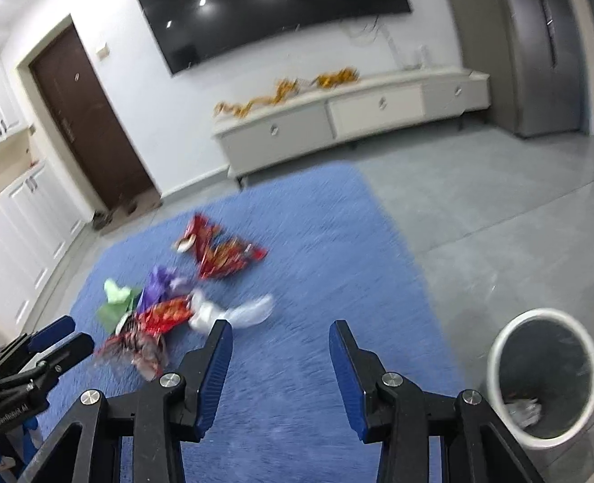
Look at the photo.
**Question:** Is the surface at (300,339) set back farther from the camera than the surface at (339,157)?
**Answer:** No

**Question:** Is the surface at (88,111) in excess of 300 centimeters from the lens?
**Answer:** No

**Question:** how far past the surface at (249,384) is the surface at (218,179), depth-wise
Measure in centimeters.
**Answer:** 159.9

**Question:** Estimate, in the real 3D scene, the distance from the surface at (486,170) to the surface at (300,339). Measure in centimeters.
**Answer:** 138.3

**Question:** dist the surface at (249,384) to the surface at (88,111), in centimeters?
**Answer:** 273.5

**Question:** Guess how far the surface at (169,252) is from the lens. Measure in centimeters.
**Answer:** 42.2

